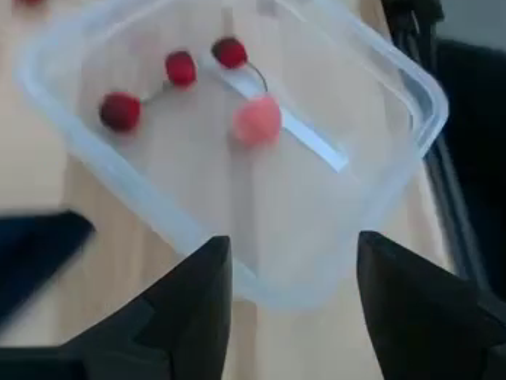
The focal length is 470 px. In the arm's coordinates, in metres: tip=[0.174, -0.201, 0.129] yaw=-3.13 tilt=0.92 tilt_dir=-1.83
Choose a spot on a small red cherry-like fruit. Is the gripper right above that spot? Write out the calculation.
Small red cherry-like fruit: at (119, 108)
Where the gripper would land: (172, 351)
Gap right in the picture ~ -0.043 m
Gap up in the picture ~ 0.120 m
Picture right, in the arm's axes = (cos(yaw), sin(yaw)) = (cos(-3.13), sin(-3.13)) = (-1.000, -0.012)
Picture up, in the arm's axes = (-sin(yaw), cos(yaw)) = (0.012, -1.000)
Move = gap right * picture right + gap up * picture up = -0.043 * (-1.000, -0.012) + 0.120 * (0.012, -1.000) = (0.044, -0.119) m
New position = tip + move = (0.174, -0.201) + (0.044, -0.119) = (0.218, -0.320) m
Distance to move = sqrt(0.044**2 + (-0.119)**2) = 0.127 m
Lined up (within 0.02 m)? 0.127 >= 0.02, so no
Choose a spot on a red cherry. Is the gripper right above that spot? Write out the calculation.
Red cherry: at (181, 66)
Where the gripper would land: (172, 351)
Gap right in the picture ~ -0.012 m
Gap up in the picture ~ 0.158 m
Picture right, in the arm's axes = (cos(yaw), sin(yaw)) = (cos(-3.13), sin(-3.13)) = (-1.000, -0.012)
Picture up, in the arm's axes = (-sin(yaw), cos(yaw)) = (0.012, -1.000)
Move = gap right * picture right + gap up * picture up = -0.012 * (-1.000, -0.012) + 0.158 * (0.012, -1.000) = (0.014, -0.158) m
New position = tip + move = (0.174, -0.201) + (0.014, -0.158) = (0.188, -0.359) m
Distance to move = sqrt(0.014**2 + (-0.158)**2) = 0.159 m
Lined up (within 0.02 m)? 0.159 >= 0.02, so no
